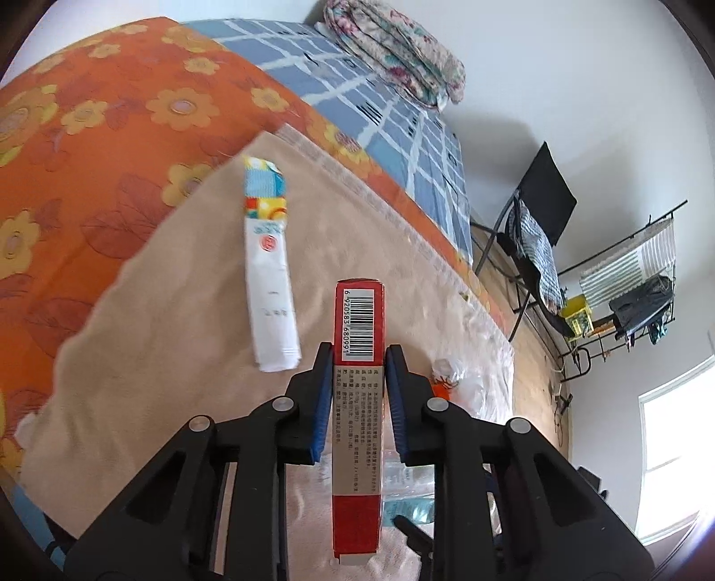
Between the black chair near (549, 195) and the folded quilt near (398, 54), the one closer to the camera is the folded quilt.
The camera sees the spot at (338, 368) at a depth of eleven centimetres.
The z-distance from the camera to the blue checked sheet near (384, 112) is seventy-five centimetres.
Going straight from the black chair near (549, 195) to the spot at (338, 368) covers one hundred seventy-eight centimetres.
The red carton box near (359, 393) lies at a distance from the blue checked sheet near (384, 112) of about eighty-seven centimetres.
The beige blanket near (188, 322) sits seventeen centimetres from the camera.
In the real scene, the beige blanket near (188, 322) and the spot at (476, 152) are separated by one hundred eighty-one centimetres, point to point.
